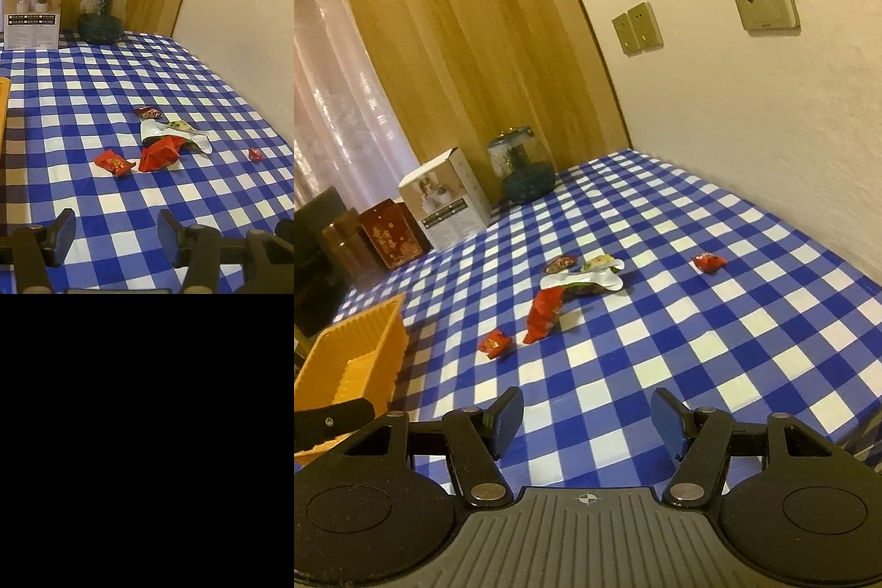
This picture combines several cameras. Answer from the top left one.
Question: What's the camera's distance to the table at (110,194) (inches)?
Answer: 13.2 inches

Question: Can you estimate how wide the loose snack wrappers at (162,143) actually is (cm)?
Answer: 3.8 centimetres

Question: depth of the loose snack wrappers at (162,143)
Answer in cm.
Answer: 37.0 centimetres

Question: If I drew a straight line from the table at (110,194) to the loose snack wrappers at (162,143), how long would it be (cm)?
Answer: 10.0 centimetres

